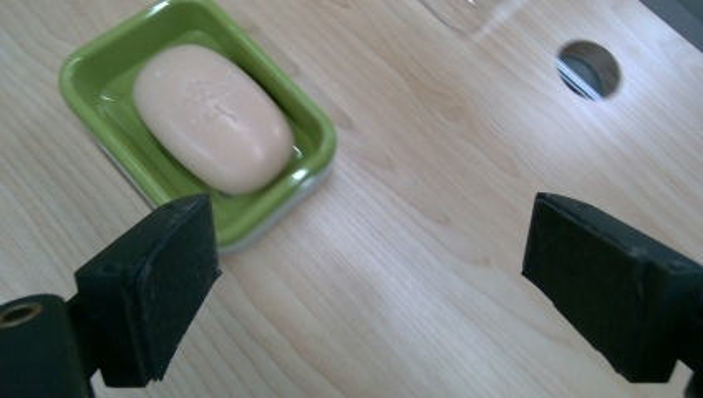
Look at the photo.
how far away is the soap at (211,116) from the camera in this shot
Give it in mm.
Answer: Around 177mm.
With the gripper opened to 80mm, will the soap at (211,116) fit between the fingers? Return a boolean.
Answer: True
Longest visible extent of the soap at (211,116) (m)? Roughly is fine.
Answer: Around 0.09m.
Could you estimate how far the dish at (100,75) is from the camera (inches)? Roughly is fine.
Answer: Around 7in.
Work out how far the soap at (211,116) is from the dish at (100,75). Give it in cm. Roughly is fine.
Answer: Around 7cm.
